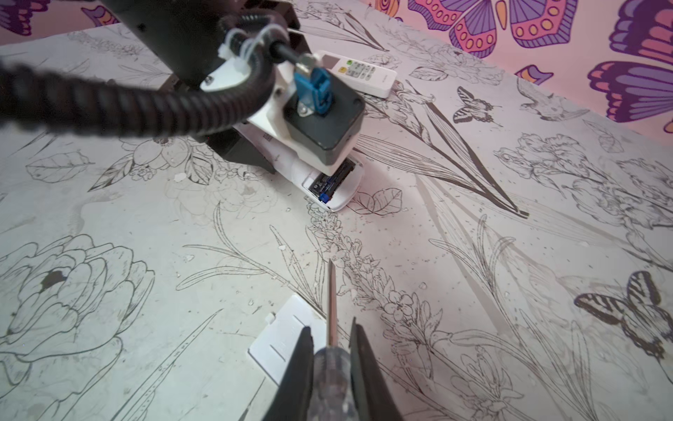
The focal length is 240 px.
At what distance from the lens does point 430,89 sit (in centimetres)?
36.5

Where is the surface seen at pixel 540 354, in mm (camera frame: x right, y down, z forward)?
(153, 102, 172)

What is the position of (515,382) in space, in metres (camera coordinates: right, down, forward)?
(0.126, 0.113, 0.161)

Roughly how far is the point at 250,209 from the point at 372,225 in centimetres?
11.5

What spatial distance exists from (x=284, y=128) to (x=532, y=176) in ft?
0.986

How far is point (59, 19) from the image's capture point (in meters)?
0.414

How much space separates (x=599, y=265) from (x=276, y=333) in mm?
290

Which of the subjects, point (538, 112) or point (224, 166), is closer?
point (224, 166)

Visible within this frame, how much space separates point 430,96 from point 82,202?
428 millimetres

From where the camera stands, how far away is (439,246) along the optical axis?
0.215 meters

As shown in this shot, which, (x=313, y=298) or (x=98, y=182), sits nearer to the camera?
(x=313, y=298)

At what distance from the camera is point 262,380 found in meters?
0.152

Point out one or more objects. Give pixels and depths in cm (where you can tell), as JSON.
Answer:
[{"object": "white cover plate", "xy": [280, 342], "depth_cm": 16.4}, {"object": "clear-handled screwdriver", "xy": [331, 379]}]

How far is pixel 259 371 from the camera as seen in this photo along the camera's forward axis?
0.509 feet

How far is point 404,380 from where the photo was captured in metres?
0.158

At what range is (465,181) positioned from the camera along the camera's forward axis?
0.860 feet

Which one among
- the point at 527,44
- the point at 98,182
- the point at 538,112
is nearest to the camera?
the point at 98,182

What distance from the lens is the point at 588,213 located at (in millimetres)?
250
